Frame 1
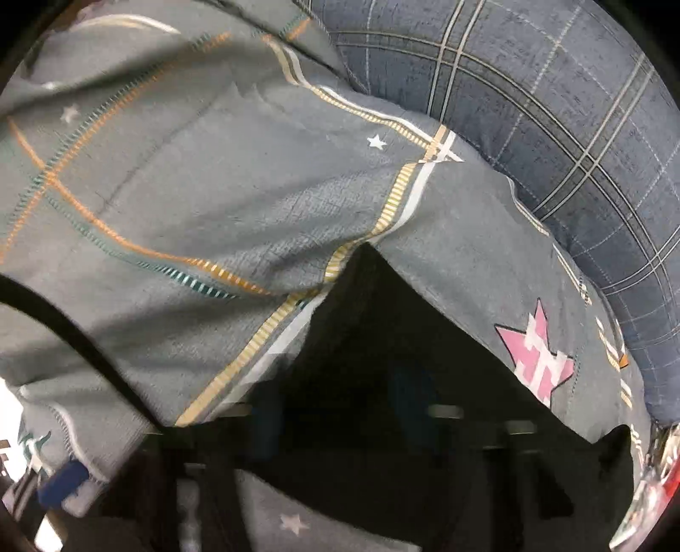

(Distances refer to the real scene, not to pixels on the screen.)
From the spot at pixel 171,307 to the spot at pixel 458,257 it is 19.2 cm.
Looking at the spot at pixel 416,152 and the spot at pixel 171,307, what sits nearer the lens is the spot at pixel 171,307.
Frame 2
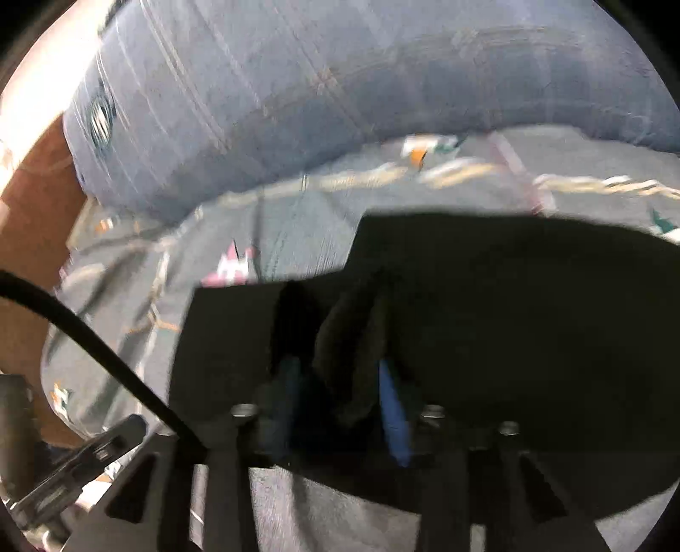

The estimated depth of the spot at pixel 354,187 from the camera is 24.3 cm.
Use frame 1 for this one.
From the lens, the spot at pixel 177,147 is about 15.4 cm away.
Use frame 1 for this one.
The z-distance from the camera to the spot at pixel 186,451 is 6.0 cm.
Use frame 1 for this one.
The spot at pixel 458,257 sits 17.4 cm from the camera.
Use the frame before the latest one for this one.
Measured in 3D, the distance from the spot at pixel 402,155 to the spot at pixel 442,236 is 8.5 cm.
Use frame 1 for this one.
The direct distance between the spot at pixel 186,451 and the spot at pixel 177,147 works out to 20.5 cm.
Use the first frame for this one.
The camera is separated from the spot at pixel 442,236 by 17.6 cm.
